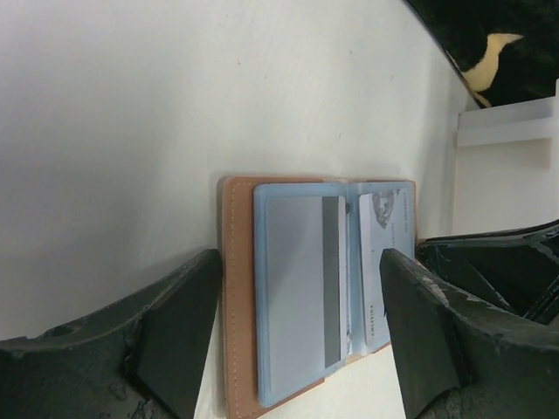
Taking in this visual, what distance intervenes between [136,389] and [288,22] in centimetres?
16.6

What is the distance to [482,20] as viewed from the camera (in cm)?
28.1

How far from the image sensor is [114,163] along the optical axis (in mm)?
129

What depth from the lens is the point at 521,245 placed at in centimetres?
19.3

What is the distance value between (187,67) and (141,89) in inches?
0.83

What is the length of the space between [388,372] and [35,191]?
0.224 metres

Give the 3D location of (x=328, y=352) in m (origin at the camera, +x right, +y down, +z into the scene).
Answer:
(0.025, 0.071, 0.187)

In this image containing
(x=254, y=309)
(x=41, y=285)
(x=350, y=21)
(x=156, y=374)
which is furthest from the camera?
(x=350, y=21)

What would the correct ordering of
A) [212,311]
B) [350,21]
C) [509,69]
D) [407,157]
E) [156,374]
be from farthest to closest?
[509,69]
[407,157]
[350,21]
[212,311]
[156,374]

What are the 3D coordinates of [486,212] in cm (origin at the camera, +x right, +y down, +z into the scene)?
(16.1, 0.2, 28.3)

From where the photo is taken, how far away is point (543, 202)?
25.2 cm

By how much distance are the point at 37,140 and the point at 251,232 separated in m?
0.079

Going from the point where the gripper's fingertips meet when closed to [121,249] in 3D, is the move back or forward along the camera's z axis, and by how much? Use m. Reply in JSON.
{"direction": "back", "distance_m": 0.018}

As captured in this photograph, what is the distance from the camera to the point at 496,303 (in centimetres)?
20.4

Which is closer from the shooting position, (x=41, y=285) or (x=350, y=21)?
(x=41, y=285)

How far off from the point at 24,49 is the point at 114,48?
0.026 m

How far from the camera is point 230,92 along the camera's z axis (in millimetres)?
159

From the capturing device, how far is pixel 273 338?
163 millimetres

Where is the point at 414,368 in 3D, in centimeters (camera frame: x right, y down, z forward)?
(3.7, 4.4, 10.2)

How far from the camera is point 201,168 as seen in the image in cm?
15.1

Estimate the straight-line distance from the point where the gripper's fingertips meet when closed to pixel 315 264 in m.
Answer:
0.033

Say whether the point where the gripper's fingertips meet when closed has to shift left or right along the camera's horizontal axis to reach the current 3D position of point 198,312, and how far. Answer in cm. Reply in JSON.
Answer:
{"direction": "left", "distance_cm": 3.3}

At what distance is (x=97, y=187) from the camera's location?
4.94 inches

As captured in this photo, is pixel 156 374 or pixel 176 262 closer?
pixel 156 374

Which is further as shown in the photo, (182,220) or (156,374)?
(182,220)

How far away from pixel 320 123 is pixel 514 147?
0.172 m

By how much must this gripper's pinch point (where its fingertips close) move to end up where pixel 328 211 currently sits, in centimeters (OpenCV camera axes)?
(1.7, -1.8, 3.6)
